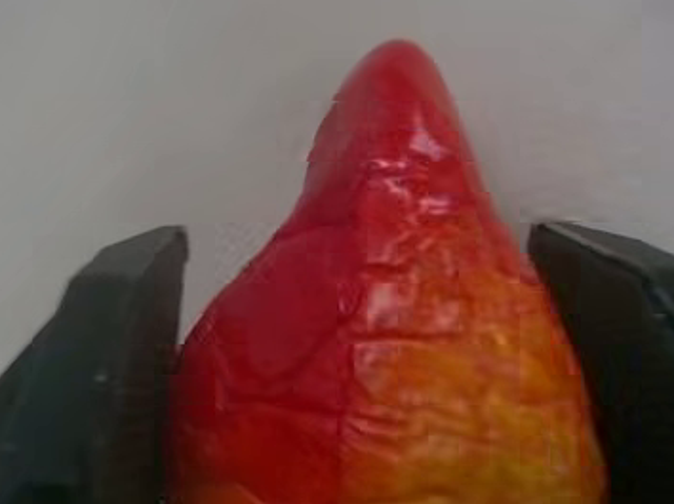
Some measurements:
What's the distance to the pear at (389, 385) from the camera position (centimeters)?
About 6.7 centimeters.

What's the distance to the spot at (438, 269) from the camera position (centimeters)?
About 7.3 centimeters.

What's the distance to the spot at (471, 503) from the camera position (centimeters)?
About 6.6 centimeters.

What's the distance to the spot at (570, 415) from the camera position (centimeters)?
About 7.1 centimeters.

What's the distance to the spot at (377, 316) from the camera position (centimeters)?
About 7.0 centimeters.

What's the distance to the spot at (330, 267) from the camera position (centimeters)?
About 7.4 centimeters.

